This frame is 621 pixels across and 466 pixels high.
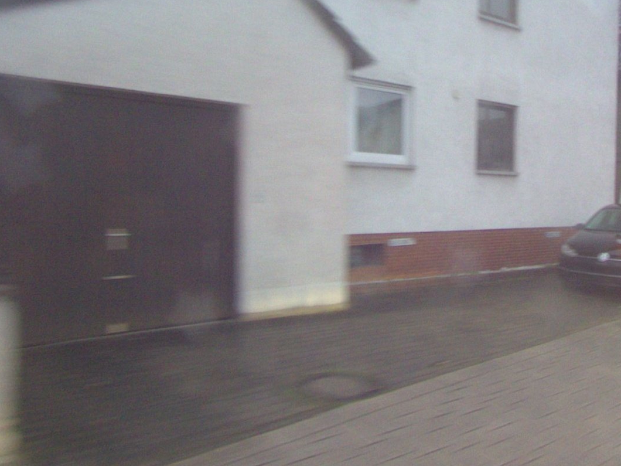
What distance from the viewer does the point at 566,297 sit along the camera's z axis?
8159 mm

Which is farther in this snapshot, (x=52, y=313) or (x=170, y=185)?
(x=170, y=185)

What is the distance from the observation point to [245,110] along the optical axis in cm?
646

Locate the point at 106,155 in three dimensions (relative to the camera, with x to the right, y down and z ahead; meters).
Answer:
(-1.90, -0.71, 5.79)

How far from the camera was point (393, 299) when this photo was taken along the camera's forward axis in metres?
7.92

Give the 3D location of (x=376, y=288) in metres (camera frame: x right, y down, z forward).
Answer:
(1.03, 0.81, 8.81)

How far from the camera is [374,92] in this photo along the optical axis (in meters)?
9.62

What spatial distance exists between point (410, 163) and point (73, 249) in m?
5.54

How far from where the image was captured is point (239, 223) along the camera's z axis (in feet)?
21.7

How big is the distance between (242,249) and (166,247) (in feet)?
2.75

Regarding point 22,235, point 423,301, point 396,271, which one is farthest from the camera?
point 396,271

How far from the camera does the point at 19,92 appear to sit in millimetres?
5395

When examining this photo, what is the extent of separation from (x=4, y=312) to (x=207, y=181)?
215 centimetres

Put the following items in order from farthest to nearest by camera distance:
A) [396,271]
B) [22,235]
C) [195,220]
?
1. [396,271]
2. [195,220]
3. [22,235]

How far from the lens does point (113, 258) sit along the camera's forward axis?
591 centimetres

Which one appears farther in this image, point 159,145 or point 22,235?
point 159,145

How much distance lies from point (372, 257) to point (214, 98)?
434 cm

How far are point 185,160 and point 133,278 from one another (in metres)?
1.24

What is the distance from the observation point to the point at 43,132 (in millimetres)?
5504

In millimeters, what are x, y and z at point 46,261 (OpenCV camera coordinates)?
(-2313, 233, 5579)

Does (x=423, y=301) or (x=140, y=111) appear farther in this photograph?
(x=423, y=301)

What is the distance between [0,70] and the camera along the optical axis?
5213 mm

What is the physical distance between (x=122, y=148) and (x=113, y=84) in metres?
0.59
